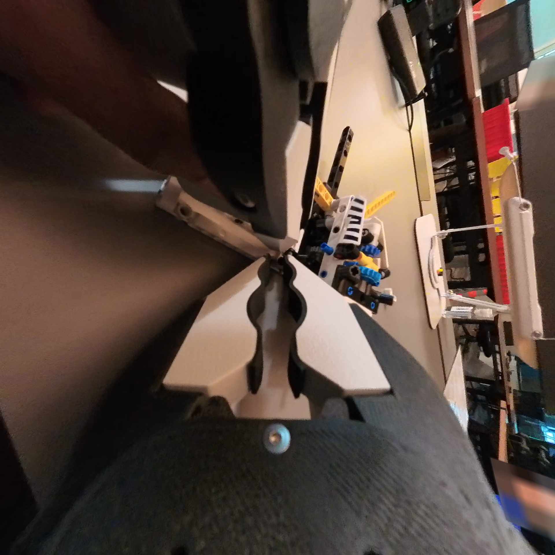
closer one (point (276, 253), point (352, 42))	Point (276, 253).
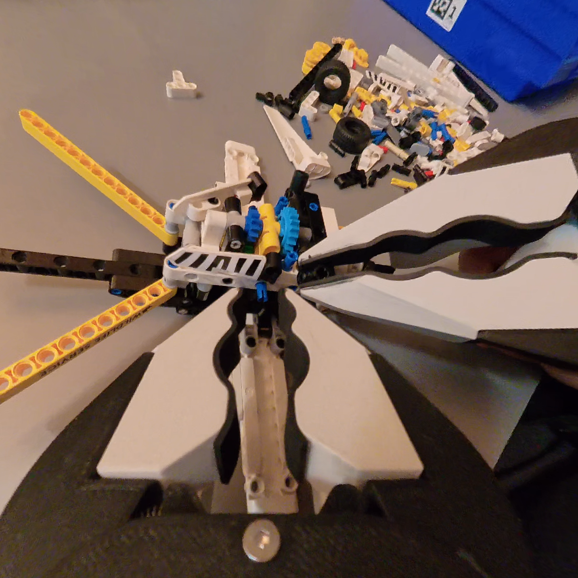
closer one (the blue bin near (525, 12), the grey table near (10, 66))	The grey table.
